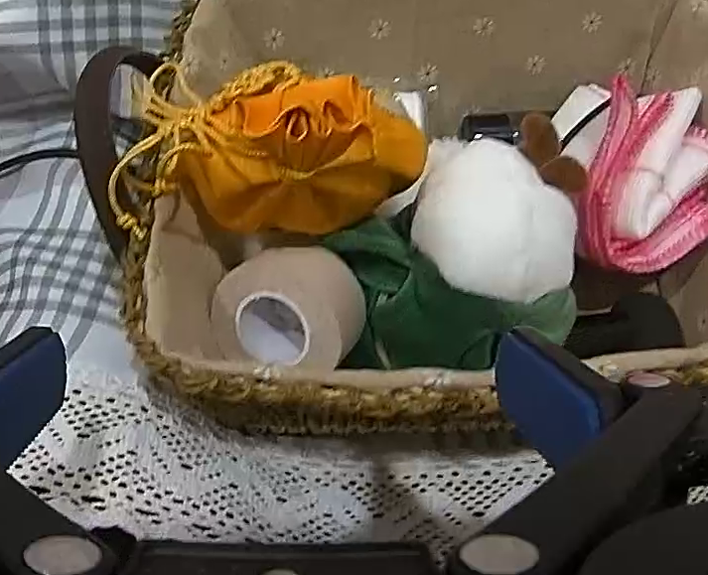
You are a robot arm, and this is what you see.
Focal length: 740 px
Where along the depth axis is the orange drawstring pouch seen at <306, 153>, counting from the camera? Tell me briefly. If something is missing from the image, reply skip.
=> It's about 20.6 centimeters away.
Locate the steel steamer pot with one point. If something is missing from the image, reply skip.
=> skip
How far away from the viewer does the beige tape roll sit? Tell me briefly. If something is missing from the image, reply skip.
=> The camera is 24.1 centimeters from the beige tape roll.
